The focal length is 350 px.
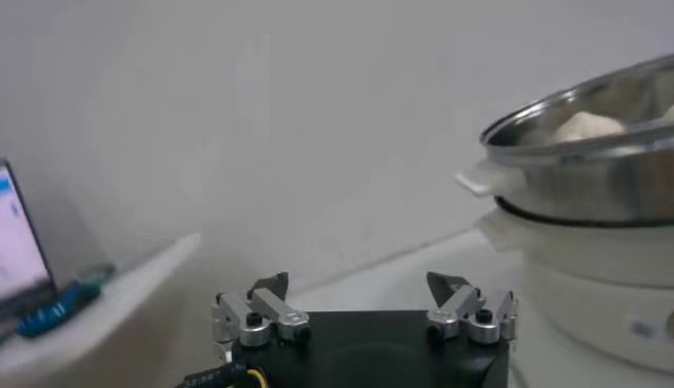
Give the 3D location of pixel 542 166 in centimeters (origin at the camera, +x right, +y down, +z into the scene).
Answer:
(17.0, -2.8, 28.6)

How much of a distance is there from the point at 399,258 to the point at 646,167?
492 mm

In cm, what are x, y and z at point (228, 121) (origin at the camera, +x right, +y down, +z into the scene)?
(-20.8, -14.8, 66.0)

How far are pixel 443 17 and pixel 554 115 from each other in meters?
0.284

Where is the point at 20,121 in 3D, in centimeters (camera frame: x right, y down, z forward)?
(-61.3, -15.1, 66.7)

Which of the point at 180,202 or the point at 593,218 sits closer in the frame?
the point at 593,218

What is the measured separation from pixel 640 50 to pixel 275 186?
0.706 metres

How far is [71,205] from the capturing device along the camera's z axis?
70.5 cm

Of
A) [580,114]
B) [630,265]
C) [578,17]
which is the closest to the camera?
[630,265]

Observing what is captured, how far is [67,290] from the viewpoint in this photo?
0.392 m

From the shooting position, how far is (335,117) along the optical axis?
2.149 ft

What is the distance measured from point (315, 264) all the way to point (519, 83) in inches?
20.55

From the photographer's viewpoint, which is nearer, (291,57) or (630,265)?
(630,265)

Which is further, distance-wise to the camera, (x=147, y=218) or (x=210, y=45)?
(x=147, y=218)

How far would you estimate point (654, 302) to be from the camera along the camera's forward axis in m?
0.266

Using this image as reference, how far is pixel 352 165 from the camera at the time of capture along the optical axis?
2.215 ft

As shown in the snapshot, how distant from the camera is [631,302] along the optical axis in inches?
10.94

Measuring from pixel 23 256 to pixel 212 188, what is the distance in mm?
342

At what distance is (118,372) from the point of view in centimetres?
79.7

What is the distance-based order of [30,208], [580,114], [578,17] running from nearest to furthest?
[580,114] < [578,17] < [30,208]

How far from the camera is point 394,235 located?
27.81 inches

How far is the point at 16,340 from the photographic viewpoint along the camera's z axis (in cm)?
39.5

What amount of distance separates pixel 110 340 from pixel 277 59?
71.5cm
